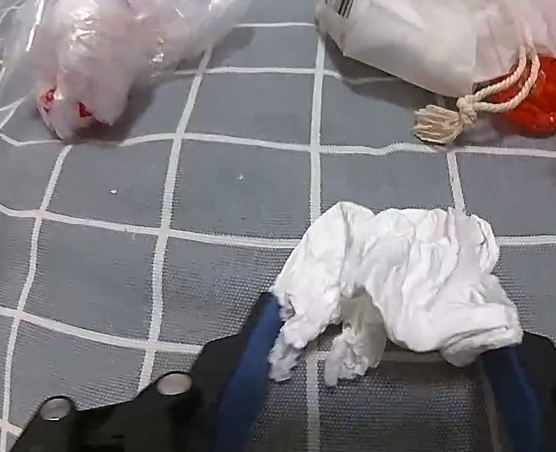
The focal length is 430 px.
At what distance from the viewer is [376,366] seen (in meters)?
0.11

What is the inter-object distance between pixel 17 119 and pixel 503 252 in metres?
0.21

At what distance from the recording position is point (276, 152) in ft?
0.48

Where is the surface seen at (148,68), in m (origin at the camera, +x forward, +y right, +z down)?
(0.154, -0.053, -0.059)

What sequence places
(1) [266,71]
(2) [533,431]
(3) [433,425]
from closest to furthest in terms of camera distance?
(2) [533,431], (3) [433,425], (1) [266,71]

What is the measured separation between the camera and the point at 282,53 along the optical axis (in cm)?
17.2

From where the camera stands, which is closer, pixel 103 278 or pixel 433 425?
pixel 433 425

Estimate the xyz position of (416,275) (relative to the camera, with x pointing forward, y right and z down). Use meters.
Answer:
(0.092, 0.031, 0.011)

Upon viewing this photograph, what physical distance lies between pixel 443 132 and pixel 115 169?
0.388 feet

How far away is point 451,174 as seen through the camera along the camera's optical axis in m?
0.14

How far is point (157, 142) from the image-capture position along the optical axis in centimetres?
15.2

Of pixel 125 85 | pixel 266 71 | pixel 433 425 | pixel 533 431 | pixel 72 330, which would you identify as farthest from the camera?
pixel 266 71

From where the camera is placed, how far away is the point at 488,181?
0.435ft

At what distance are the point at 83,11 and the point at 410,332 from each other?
14.4cm

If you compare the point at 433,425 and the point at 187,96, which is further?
the point at 187,96

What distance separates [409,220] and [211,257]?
0.201 feet

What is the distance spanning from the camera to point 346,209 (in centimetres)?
12.4

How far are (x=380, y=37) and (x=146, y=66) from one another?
0.09m

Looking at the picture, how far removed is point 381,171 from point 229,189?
0.168ft

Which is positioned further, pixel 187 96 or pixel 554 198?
pixel 187 96

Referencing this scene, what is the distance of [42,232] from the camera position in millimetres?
137

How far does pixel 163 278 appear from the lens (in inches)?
5.04

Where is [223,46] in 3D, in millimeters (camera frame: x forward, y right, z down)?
(178, -27, -78)
